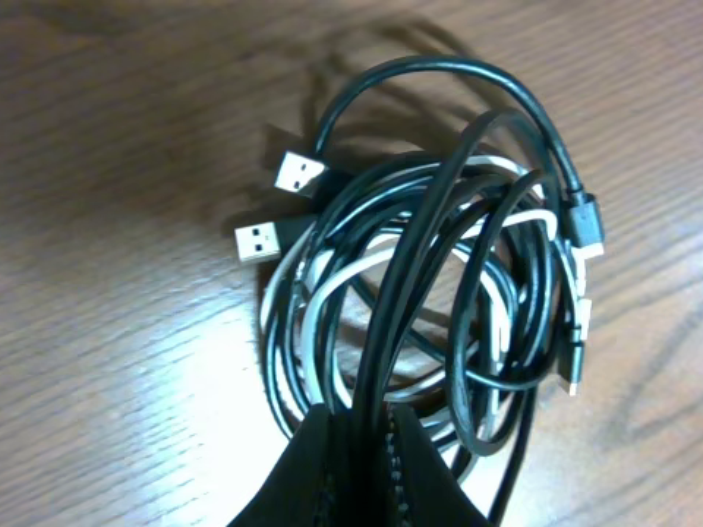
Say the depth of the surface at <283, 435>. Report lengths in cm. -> 17 cm.
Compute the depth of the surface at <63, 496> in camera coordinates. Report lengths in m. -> 0.15 m.
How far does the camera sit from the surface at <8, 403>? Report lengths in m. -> 0.15 m.
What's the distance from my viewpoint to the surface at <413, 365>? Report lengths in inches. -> 7 in.
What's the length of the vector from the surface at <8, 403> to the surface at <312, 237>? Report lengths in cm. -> 11 cm.
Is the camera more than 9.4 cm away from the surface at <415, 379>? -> Yes.
